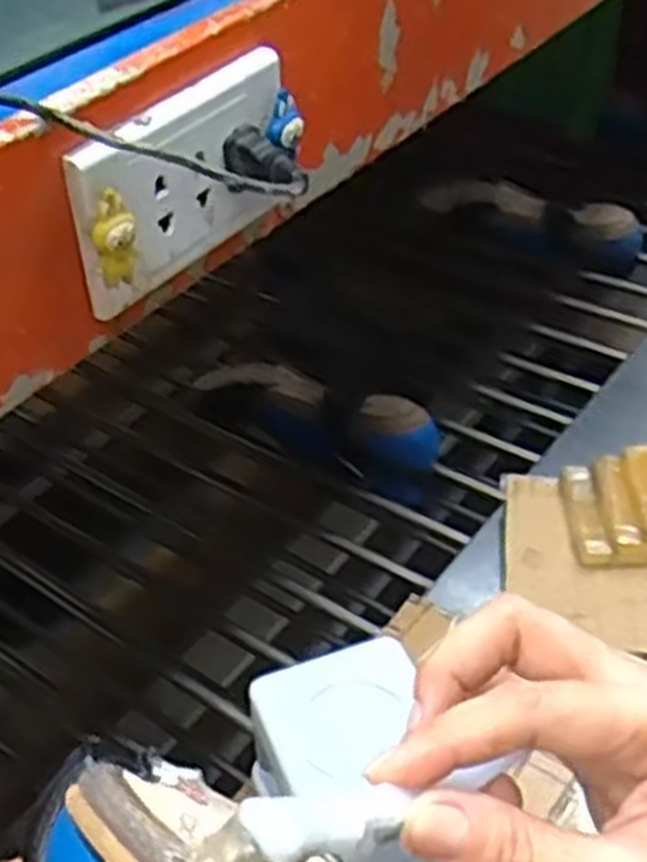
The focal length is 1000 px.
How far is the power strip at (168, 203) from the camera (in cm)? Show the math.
Edge pixels: (271, 48), (97, 319)
Physical size ~ 12.9 cm
Size in pixels = sqrt((271 - 97)**2 + (319 - 48)**2) = 322 px
Depth = focal length * physical size / size in pixels = 1000 * 12.9 / 322 = 40.1 cm
